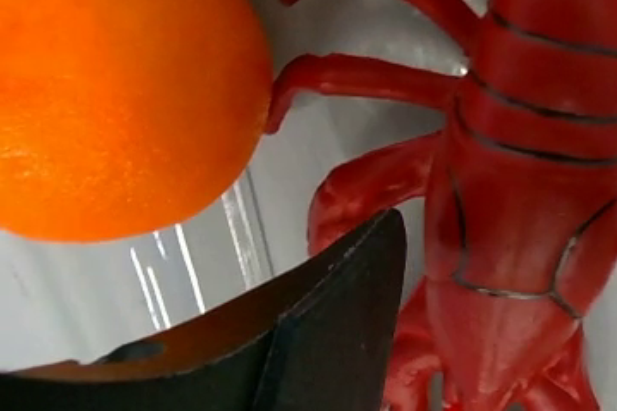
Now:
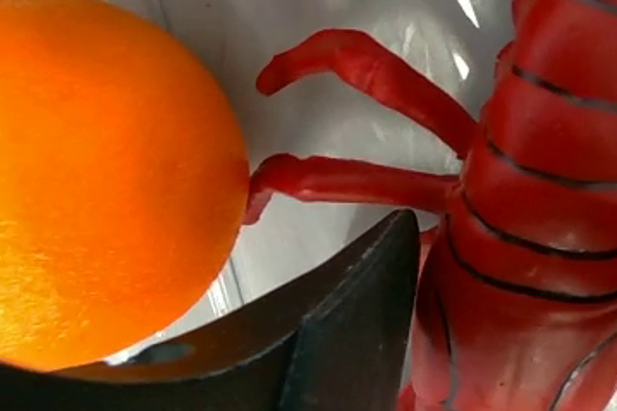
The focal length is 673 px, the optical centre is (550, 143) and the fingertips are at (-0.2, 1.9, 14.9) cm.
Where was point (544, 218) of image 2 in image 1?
[545, 83]
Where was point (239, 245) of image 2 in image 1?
[258, 155]
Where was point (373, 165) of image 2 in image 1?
[388, 64]
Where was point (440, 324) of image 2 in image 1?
[451, 197]
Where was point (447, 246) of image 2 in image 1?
[456, 122]
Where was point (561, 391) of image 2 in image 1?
[561, 258]
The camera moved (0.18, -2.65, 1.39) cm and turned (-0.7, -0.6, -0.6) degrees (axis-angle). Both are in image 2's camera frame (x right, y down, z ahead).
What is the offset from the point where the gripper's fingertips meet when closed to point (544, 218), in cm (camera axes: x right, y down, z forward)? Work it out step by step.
Match in image 1: (545, 83)
Lens distortion: small
With the camera's turn undone = (545, 83) rotated by (0.7, 0.6, 0.6) degrees = (553, 75)
Shift in y = 75 − 218 = -143 px
Pixels from centre = 75 − 143 = -68 px
Depth = (focal length × move down − pixels from centre × move ahead) ÷ shift = (673 × (-2.65) − (-68) × 1.39) ÷ (-143) = (-1783.45 − (-94.52)) ÷ (-143) = -1688.93 ÷ (-143) = 11.8 cm
Right of the camera = (x − centre x) × depth ÷ focal length = (544 − 550) × 11.8 ÷ 673 = -0.1 cm
Down from the camera = (y − centre y) × depth ÷ focal length = (218 − 143) × 11.8 ÷ 673 = 1.3 cm
Offset = (right, down, depth) − fingertips = (-0.1, 1.3, 11.8) − (-0.2, 1.9, 14.9) = (0.1, -0.6, -3.1) cm
If I closed now, would that point be between the fingertips? no
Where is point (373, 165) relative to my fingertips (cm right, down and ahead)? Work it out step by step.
Match in image 1: (388, 64)
Lens distortion: small
With the camera's turn undone = (388, 64) rotated by (0.7, 0.6, 0.6) degrees = (396, 54)
Shift in y = 54 − 165 = -111 px
Pixels from centre = 54 − 143 = -89 px
Depth = (focal length × move down − pixels from centre × move ahead) ÷ shift = (673 × (-2.65) − (-89) × 1.39) ÷ (-111) = (-1783.45 − (-123.71)) ÷ (-111) = -1659.74 ÷ (-111) = 15.0 cm
Right of the camera = (x − centre x) × depth ÷ focal length = (373 − 550) × 15.0 ÷ 673 = -3.9 cm
Down from the camera = (y − centre y) × depth ÷ focal length = (165 − 143) × 15.0 ÷ 673 = 0.5 cm
Offset = (right, down, depth) − fingertips = (-3.9, 0.5, 15.0) − (-0.2, 1.9, 14.9) = (-3.7, -1.4, 0.1) cm
If I closed now, would that point be between the fingertips? maybe
